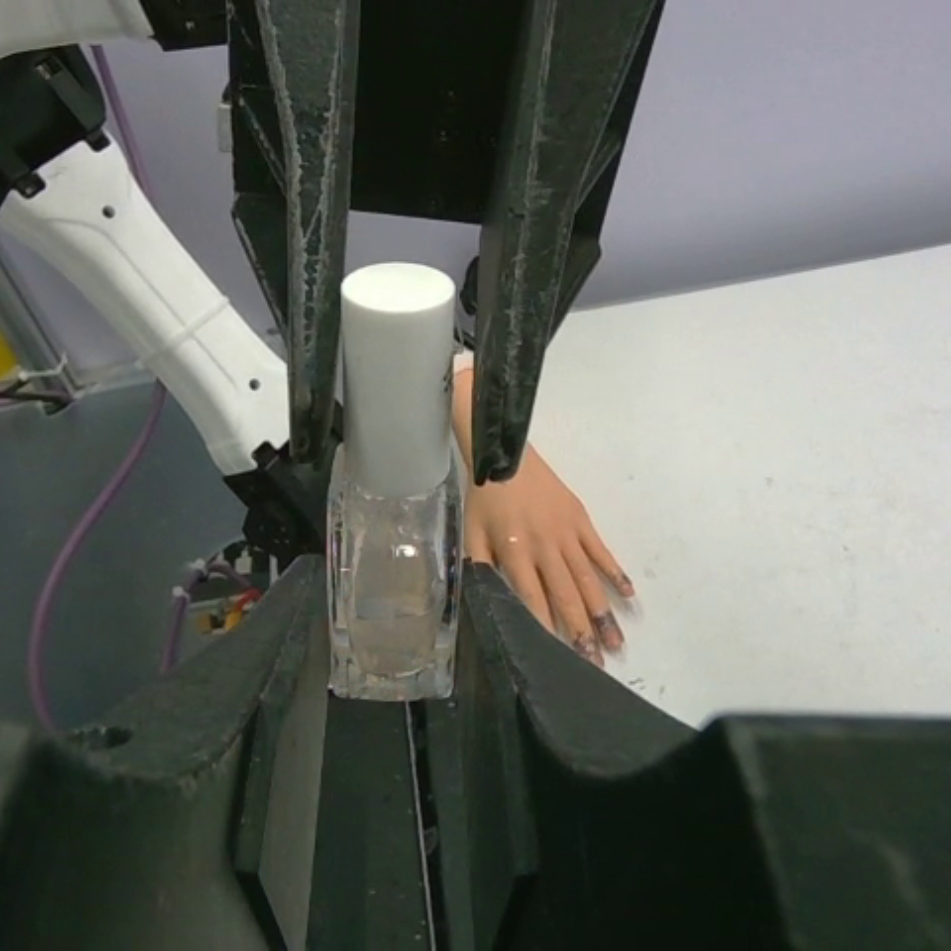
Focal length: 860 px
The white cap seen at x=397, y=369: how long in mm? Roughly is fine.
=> 33
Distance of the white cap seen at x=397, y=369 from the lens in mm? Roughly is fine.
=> 115
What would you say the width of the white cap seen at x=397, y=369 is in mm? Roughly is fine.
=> 14
